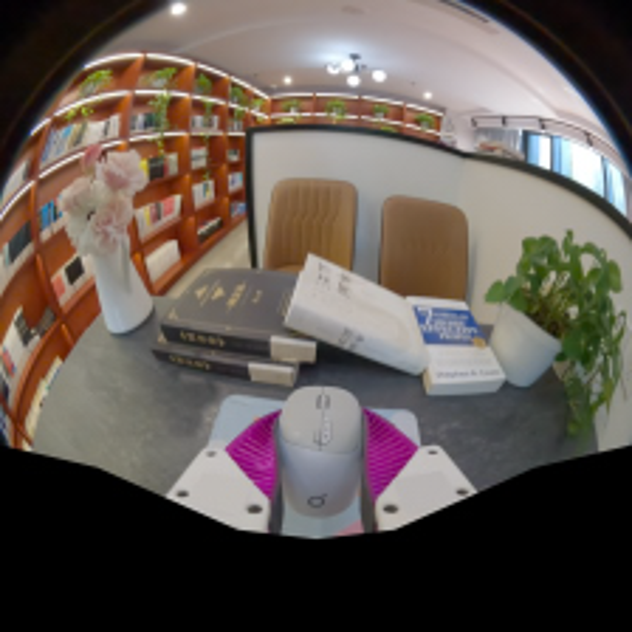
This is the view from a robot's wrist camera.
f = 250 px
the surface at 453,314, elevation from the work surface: 1.2in.
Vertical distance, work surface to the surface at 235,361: 1.2in.
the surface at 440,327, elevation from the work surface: 1.2in.
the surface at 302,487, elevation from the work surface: 5.3in.
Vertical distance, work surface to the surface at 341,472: 5.8in.
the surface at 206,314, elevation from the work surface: 2.6in.
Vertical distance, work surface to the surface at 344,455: 6.2in.
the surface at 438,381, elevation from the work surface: 1.1in.
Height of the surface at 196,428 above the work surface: 0.0in.
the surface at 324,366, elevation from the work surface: 0.0in.
